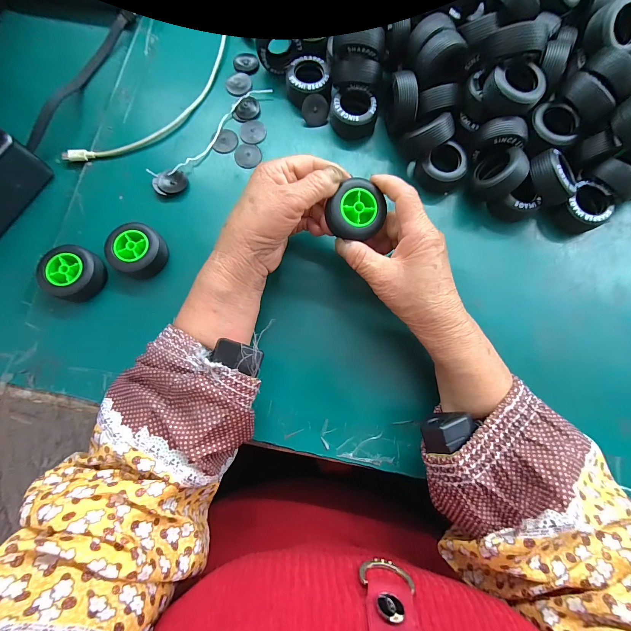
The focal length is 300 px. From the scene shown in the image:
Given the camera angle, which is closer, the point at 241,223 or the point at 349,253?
the point at 241,223

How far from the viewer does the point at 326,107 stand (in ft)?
1.042

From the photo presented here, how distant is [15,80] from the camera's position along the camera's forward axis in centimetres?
33.7

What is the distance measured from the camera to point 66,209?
0.296m

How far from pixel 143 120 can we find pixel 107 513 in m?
0.374

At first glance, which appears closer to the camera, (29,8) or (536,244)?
(536,244)

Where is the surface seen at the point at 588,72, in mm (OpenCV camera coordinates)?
(246, -219, 267)

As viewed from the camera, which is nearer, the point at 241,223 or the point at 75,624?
the point at 75,624

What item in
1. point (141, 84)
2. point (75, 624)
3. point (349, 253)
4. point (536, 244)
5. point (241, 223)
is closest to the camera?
point (75, 624)

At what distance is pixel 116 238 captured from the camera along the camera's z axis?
0.269 m

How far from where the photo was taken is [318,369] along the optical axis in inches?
10.78

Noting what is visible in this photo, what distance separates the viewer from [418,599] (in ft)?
0.542

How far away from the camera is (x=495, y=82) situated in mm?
265

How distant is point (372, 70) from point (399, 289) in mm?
239

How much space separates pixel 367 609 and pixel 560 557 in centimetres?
12.8

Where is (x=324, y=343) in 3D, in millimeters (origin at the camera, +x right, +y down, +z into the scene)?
(9, 26, 279)

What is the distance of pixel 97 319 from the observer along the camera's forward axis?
0.908 ft

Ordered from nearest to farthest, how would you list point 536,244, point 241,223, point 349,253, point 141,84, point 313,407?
point 241,223 → point 349,253 → point 313,407 → point 536,244 → point 141,84

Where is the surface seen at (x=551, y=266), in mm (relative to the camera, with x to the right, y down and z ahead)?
(237, -50, 298)

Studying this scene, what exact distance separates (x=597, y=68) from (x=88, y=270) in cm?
48.7

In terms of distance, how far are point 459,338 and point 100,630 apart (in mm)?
247

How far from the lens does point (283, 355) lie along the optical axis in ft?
0.894

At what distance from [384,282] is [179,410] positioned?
0.545 ft
